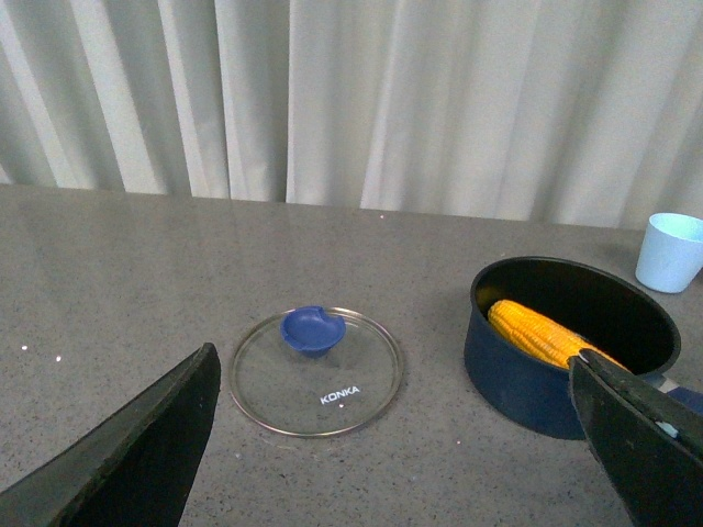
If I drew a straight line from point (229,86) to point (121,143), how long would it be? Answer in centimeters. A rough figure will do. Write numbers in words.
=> twenty-three centimetres
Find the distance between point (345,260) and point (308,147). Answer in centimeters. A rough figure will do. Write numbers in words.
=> twenty-two centimetres
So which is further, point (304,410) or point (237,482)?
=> point (304,410)
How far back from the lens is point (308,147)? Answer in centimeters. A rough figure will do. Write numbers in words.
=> seventy centimetres
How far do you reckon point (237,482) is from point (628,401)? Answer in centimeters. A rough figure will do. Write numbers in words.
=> thirty-one centimetres
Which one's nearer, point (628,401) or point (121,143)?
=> point (628,401)
